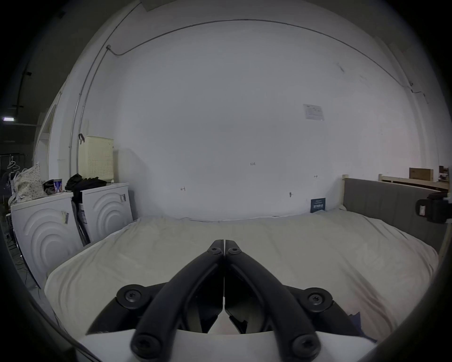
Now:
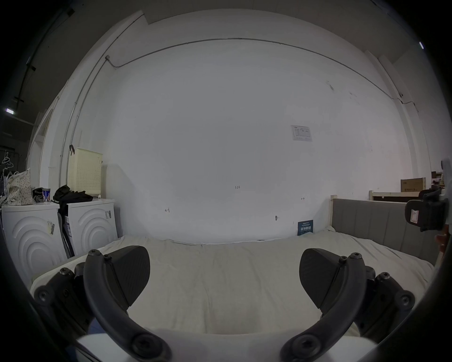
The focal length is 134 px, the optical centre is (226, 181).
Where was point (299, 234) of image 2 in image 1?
[312, 211]
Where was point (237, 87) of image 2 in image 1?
[248, 66]
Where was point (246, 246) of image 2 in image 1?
[263, 222]
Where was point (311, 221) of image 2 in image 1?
[324, 199]
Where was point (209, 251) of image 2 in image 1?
[227, 227]
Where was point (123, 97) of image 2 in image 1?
[130, 82]
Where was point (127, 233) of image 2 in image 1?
[142, 214]
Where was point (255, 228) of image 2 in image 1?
[270, 204]
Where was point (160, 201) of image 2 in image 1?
[176, 180]
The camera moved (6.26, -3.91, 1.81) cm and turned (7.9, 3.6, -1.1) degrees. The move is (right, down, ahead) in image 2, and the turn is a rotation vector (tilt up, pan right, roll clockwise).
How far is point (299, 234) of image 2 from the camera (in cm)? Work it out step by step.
In image 1: (312, 211)
Lens distortion: too large to triangulate
Estimated depth ≈ 109.3 cm
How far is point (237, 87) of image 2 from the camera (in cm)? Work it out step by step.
In image 1: (248, 66)
Lens distortion: too large to triangulate
Estimated depth ≈ 119.4 cm
